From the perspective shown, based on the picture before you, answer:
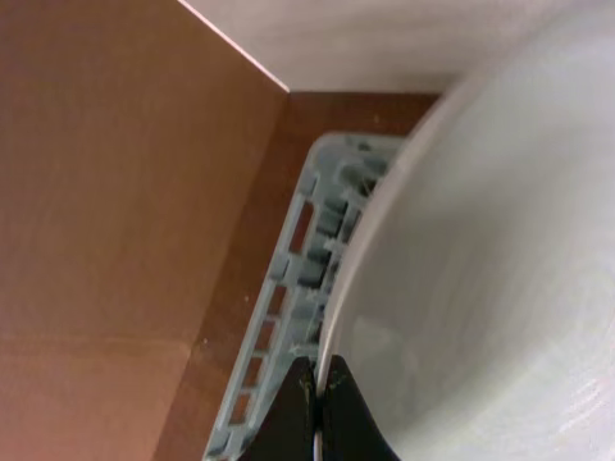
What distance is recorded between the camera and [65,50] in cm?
42.3

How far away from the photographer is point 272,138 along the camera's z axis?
2.078 ft

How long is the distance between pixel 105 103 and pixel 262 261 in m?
0.27

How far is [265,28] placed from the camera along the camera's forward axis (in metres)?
0.48

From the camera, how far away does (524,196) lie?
0.10m

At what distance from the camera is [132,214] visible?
1.653ft

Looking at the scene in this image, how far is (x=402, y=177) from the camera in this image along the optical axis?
0.290ft

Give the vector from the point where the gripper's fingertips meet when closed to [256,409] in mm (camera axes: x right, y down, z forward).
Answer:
(-56, 155, 346)

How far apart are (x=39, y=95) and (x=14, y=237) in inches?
5.63

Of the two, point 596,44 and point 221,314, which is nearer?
point 596,44

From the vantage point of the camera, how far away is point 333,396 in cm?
7.2

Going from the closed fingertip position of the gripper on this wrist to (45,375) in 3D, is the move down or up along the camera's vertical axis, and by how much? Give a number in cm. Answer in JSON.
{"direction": "down", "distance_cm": 12.8}

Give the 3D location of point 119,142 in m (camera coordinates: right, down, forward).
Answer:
(-0.211, -0.099, 0.477)

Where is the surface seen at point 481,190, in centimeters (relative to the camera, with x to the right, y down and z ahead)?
(4.1, -0.9, 9.6)

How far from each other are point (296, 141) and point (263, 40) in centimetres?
14.3

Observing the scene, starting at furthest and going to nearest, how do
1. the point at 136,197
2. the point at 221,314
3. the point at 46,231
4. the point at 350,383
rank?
the point at 221,314 > the point at 136,197 > the point at 46,231 > the point at 350,383

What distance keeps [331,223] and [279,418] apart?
1.366 feet

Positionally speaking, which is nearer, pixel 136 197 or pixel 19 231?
pixel 19 231

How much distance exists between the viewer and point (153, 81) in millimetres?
489

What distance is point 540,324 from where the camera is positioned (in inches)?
4.35

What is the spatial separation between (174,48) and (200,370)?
427 millimetres

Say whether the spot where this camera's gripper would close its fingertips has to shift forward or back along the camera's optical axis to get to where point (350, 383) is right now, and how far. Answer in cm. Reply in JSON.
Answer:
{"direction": "back", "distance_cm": 1.8}

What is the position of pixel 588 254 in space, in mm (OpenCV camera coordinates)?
(76, 6, 109)

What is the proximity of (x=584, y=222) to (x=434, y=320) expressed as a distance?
0.05 metres

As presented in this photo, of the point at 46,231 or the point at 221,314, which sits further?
the point at 221,314

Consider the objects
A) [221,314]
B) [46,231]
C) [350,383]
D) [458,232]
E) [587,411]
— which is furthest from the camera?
[221,314]

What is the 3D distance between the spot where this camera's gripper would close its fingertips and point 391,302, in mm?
24
